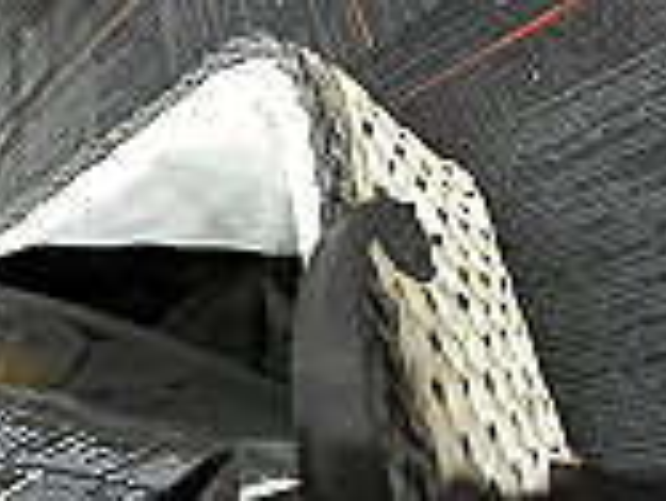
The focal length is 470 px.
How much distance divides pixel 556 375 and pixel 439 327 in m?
0.119

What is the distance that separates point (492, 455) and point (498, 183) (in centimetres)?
16.4

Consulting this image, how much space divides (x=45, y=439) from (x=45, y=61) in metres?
0.638

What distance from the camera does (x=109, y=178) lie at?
0.202 metres

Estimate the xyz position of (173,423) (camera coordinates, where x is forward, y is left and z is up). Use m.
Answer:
(0.166, 0.058, -0.063)

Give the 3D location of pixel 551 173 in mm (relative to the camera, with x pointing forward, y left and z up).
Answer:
(261, -120, 42)

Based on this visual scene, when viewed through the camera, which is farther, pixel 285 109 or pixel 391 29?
pixel 391 29

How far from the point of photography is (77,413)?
15.6 cm

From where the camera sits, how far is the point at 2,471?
0.639 ft

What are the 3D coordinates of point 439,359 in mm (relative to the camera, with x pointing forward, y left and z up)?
(154, -35, -36)

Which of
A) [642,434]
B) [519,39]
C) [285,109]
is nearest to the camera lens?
[285,109]

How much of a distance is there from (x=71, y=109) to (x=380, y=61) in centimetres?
43.2

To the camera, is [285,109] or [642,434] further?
[642,434]

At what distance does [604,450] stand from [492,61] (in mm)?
222

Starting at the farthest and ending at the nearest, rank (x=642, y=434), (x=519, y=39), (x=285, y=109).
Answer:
(x=519, y=39)
(x=642, y=434)
(x=285, y=109)

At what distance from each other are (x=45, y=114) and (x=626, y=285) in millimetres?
674

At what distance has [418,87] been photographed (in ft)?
1.023

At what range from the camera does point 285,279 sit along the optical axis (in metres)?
0.208

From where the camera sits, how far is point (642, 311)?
0.229 metres

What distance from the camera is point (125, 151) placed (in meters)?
0.194

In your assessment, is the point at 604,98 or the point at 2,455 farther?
the point at 604,98

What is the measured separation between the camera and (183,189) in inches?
8.51

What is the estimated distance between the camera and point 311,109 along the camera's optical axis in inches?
5.70
